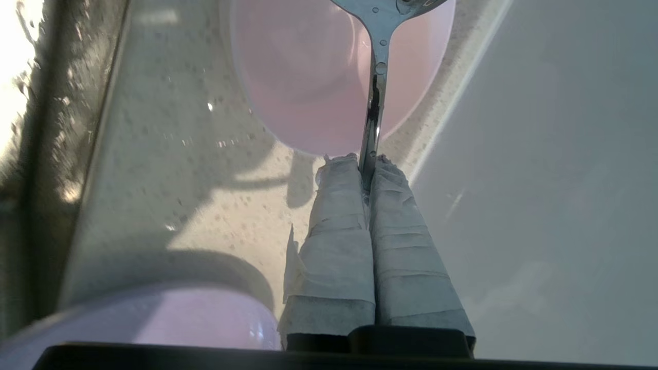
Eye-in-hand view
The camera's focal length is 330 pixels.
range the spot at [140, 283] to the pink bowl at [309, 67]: 6.4 in.
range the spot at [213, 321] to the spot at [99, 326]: 2.7 in.
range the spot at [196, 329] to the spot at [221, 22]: 7.8 in.
